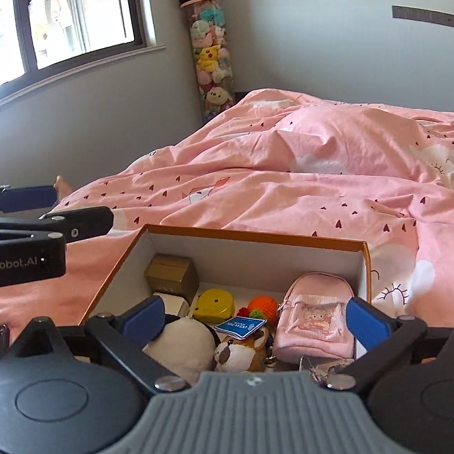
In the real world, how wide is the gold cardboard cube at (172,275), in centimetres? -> roughly 5.7 cm
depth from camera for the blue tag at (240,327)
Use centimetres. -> Roughly 31.0 cm from the viewpoint.
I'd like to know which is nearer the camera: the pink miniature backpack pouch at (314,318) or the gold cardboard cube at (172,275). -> Looks like the pink miniature backpack pouch.
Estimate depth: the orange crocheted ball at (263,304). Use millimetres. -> It's roughly 355 mm from the lens.
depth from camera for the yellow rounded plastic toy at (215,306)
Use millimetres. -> I'd say 383 mm.
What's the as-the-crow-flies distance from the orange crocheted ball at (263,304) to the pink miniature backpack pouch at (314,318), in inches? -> Best guess: 2.8 in.
